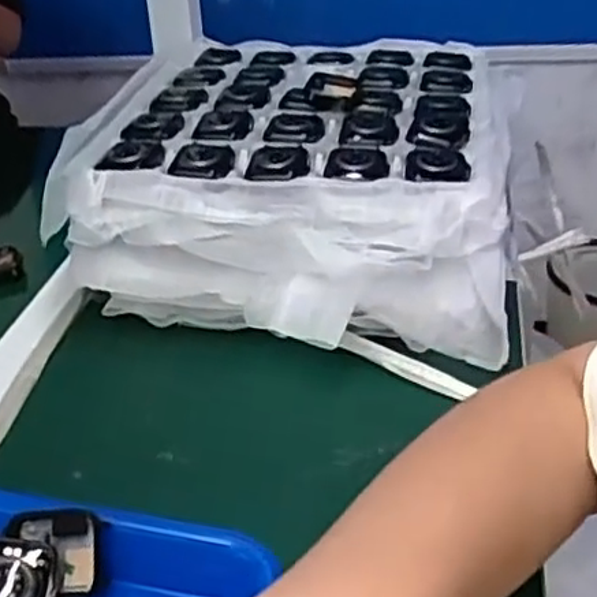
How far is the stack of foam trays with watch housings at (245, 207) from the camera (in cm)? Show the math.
Endpoints: (54, 158), (509, 216)
Physical size ≈ 32.4 cm
Apparent size = √((509 − 54)² + (216 − 158)²) = 459 px
Focal length ≈ 850 px
Depth = focal length × physical size ÷ apparent size = 850 × 32.4 ÷ 459 = 60.0 cm
